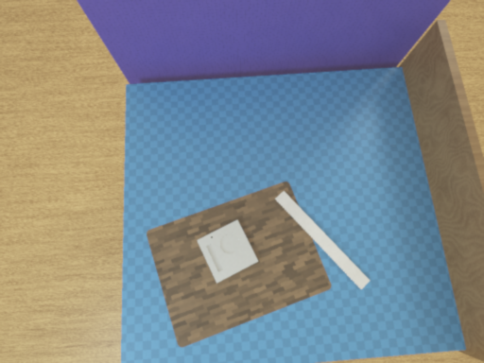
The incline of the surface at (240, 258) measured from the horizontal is 0 deg.
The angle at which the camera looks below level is 76 deg.
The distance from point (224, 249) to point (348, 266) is 299mm.
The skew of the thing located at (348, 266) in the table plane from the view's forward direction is 44 deg.
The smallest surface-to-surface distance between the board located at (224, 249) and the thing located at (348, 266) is 109mm.
